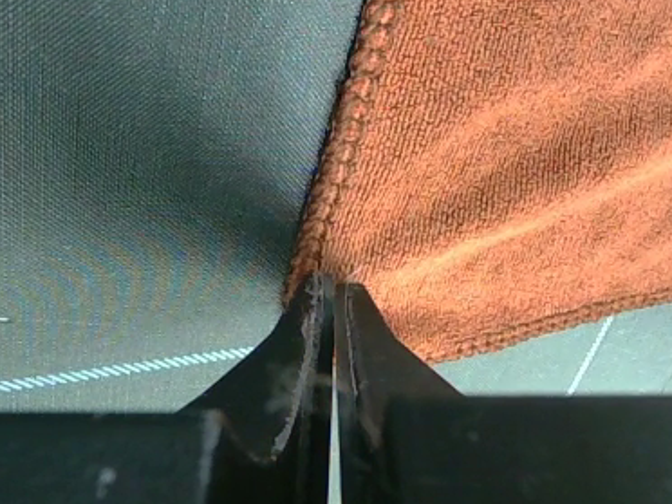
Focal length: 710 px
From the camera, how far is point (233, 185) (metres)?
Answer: Close to 0.133 metres.
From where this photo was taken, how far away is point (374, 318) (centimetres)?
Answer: Roughly 12.1 centimetres.
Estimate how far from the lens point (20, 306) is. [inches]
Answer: Roughly 5.1 inches.
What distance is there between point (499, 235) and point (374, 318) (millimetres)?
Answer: Best guess: 58 millimetres.
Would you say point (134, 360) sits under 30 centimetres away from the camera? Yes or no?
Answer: yes
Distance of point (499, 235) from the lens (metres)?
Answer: 0.166 metres, roughly.
